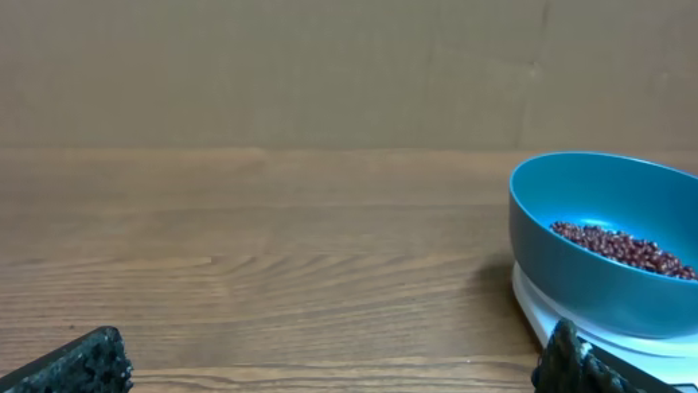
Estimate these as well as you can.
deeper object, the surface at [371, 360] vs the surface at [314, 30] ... surface at [314, 30]
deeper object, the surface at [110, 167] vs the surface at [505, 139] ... surface at [505, 139]
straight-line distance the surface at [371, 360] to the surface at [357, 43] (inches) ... 15.8
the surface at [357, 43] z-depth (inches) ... 22.1
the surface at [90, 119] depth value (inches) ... 22.7
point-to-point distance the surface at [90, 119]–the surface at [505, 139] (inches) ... 22.8
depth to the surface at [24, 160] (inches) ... 21.6
